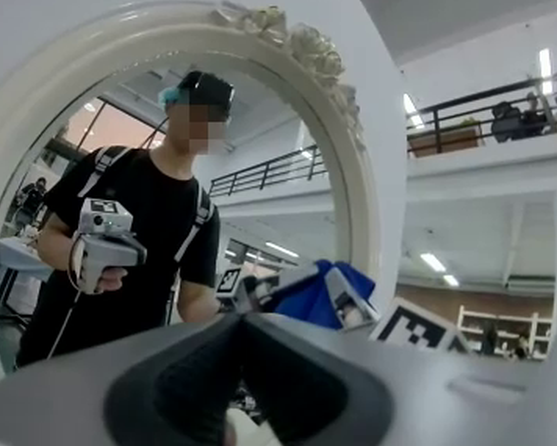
which one is more distant the cloth at (310, 307) or point (327, 5)
(A) the cloth at (310, 307)
(B) point (327, 5)
-> B
Camera-to-point (28, 133) range?
(A) 7 centimeters
(B) 17 centimeters
(C) 11 centimeters
-> C
If you stretched a string from point (28, 133) straight to the cloth at (310, 307), how long would it be?
(A) 36 centimeters
(B) 198 centimeters
(C) 113 centimeters
(D) 64 centimeters
-> A
Is point (406, 21) less than 200 centimeters away from where the picture was taken?
(A) Yes
(B) No
-> B
